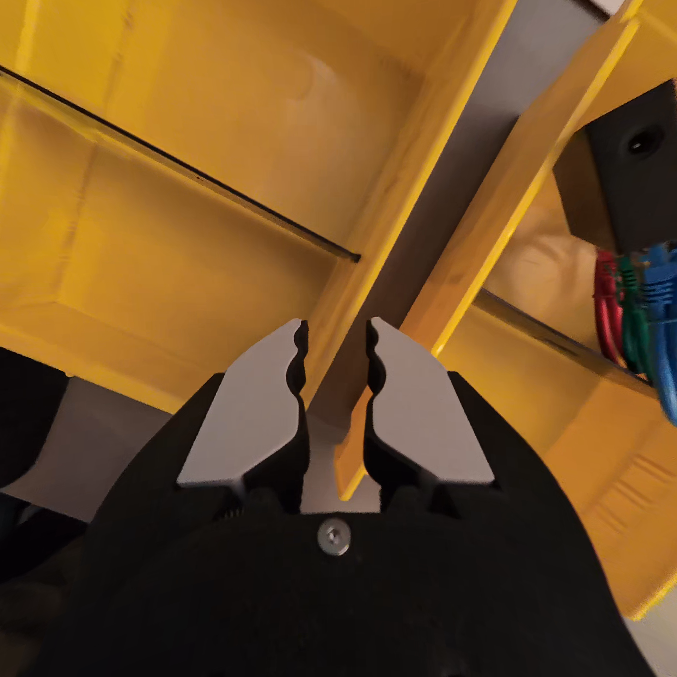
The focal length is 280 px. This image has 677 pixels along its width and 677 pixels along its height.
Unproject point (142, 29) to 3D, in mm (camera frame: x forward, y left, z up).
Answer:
(183, 126, 199)

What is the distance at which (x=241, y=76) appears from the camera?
19.3cm

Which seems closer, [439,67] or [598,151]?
[598,151]

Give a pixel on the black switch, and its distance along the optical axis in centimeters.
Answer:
(630, 183), 10.6 centimeters

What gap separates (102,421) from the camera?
0.819 feet

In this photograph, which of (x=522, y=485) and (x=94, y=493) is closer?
(x=522, y=485)

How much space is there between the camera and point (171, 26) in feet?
0.603

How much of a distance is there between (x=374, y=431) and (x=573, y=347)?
6.58 inches

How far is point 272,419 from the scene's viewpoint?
0.254ft

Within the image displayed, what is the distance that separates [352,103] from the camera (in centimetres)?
19.9

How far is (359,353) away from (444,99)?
16.9cm

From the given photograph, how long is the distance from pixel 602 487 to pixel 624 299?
16.0cm

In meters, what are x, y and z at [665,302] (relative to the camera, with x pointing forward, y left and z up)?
(0.121, -0.140, 0.015)

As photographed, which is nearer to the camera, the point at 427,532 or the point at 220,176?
the point at 427,532

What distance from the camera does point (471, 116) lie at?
20.4cm

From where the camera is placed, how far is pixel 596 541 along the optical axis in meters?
0.212

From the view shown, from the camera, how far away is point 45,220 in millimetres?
189

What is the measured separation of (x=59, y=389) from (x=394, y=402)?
0.293 metres
